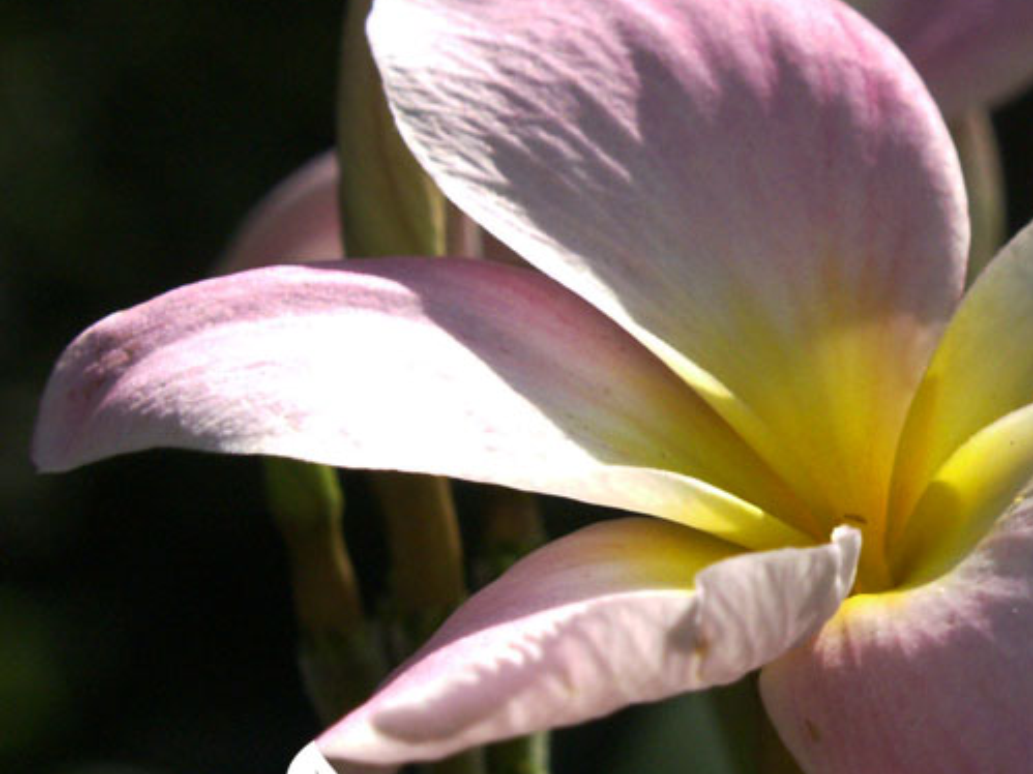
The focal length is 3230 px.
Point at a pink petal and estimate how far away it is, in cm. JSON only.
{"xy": [408, 390], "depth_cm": 16.6}
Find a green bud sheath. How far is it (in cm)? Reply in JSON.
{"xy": [365, 112], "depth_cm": 19.7}
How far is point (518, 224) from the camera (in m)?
0.179
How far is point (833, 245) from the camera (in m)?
0.187
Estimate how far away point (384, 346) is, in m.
0.169
